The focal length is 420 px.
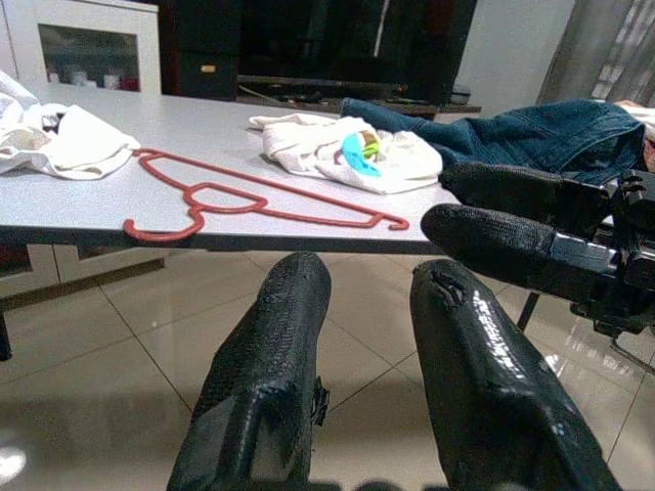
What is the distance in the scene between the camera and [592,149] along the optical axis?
63.6cm

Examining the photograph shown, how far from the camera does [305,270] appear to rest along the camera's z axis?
91 mm

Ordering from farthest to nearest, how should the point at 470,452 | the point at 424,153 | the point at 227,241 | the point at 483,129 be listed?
the point at 483,129, the point at 424,153, the point at 227,241, the point at 470,452

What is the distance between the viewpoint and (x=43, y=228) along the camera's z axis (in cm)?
34.0

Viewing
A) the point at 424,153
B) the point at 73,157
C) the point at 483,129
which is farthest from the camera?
the point at 483,129

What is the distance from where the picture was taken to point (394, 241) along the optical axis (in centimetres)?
42.1

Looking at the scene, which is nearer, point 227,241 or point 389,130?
point 227,241

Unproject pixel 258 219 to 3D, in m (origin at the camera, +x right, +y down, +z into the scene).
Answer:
(-0.070, -0.026, 0.401)

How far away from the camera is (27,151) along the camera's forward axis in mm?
430

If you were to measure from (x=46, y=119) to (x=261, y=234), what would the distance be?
13.82 inches

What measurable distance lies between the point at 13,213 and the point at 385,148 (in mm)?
432

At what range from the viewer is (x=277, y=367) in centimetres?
6.1

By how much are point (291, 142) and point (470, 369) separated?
0.525 meters

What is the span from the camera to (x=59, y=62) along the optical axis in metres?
1.201

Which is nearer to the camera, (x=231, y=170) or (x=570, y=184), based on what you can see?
(x=570, y=184)

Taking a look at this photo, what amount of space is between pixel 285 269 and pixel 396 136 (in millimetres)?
544

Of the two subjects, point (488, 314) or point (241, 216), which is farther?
point (241, 216)

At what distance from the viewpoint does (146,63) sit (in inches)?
51.34

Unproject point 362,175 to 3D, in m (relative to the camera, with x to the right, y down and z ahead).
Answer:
(0.041, -0.091, 0.532)

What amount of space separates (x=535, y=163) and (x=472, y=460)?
2.315 ft

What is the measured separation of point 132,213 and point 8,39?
3.599 ft

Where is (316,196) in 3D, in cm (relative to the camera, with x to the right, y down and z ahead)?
(-1.6, -5.5, 46.1)

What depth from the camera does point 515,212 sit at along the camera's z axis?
0.202 m
